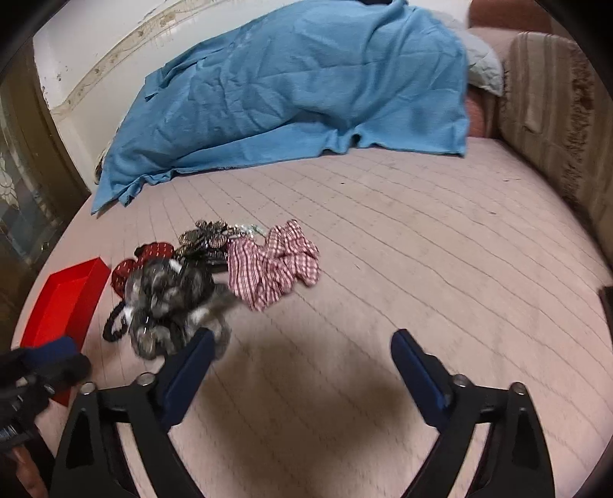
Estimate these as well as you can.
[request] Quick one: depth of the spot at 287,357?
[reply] Approx. 17.2 centimeters
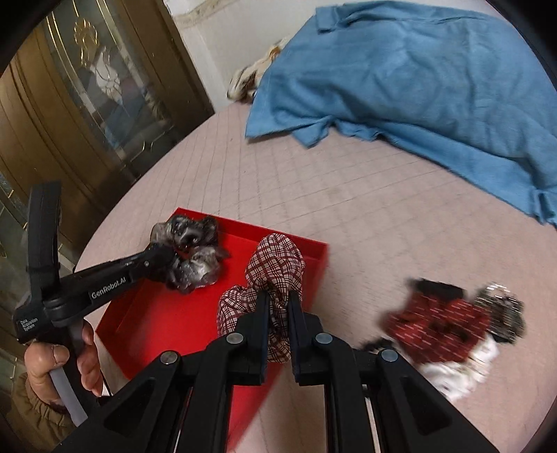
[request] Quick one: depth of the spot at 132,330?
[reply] Approx. 22.6 centimeters
